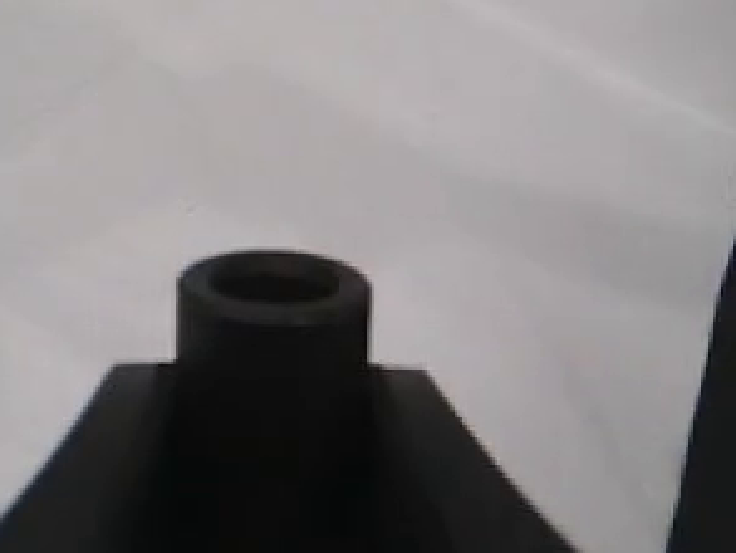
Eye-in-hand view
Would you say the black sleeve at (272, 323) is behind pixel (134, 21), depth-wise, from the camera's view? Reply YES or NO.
NO
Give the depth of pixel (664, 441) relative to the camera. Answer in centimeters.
50.7
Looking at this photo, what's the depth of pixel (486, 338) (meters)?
0.509
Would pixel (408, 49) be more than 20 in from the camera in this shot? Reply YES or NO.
YES
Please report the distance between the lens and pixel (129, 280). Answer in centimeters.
45.8
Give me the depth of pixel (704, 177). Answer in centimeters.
65.6
